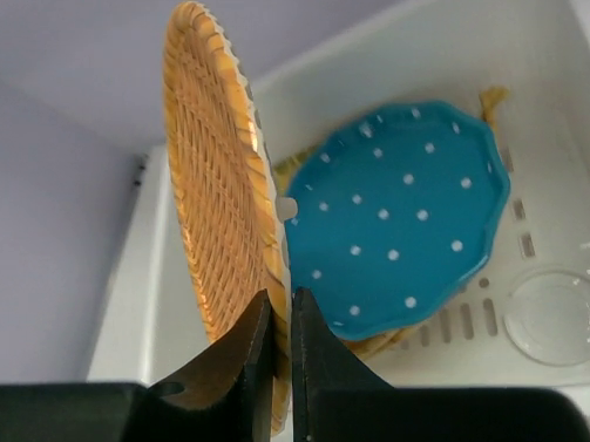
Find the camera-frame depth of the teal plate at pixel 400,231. 33.3 centimeters
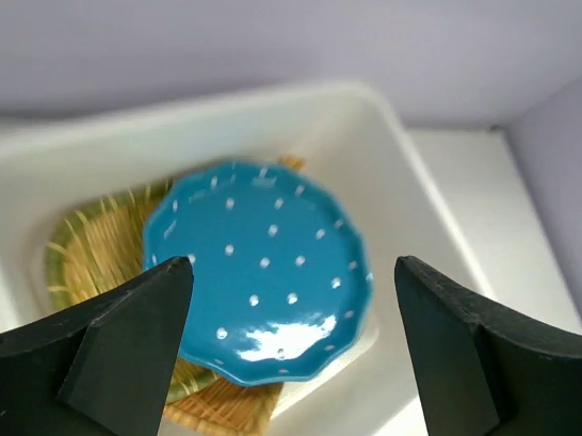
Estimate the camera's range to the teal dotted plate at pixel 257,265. 34.8 centimeters
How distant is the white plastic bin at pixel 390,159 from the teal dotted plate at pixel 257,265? 16.4 centimeters
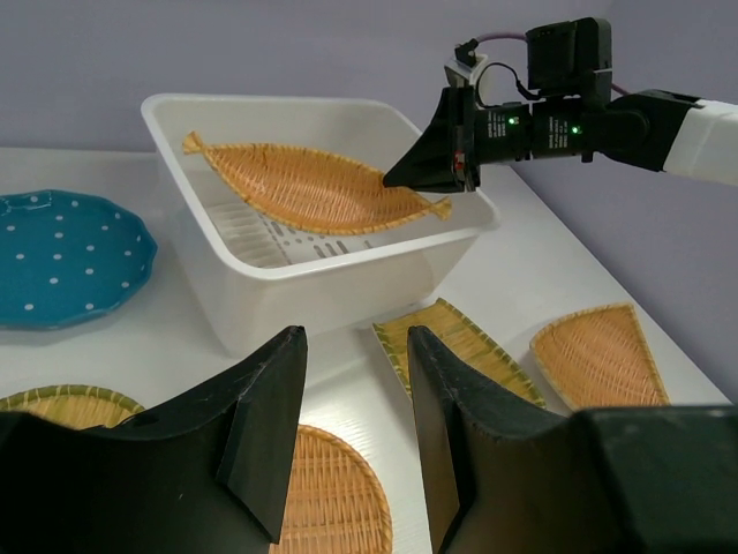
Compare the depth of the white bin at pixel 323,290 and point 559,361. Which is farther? Point 559,361
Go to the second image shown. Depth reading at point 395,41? 45.1 centimeters
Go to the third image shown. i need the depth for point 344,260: 39.2 centimeters
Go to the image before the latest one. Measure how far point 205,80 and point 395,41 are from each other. 21.1 centimeters
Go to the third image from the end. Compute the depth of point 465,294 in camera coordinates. 37.5 centimeters
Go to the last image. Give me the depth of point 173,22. 55.7 centimeters
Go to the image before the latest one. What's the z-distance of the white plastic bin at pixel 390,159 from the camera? 39.7 centimeters
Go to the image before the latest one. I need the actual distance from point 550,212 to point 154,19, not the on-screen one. 71.6 centimeters
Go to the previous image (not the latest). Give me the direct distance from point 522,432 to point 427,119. 66.3 centimeters
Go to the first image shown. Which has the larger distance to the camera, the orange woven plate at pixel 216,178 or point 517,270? Point 517,270
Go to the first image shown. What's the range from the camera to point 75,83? 65.9 centimeters
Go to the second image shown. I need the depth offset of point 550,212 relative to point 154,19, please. 38.7 centimeters
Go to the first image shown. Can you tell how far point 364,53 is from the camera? 35.6 centimeters
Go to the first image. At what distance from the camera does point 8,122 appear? 67.1 centimeters
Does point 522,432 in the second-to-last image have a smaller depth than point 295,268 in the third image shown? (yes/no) Yes
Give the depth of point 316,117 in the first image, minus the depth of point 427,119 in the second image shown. -26.4 centimeters
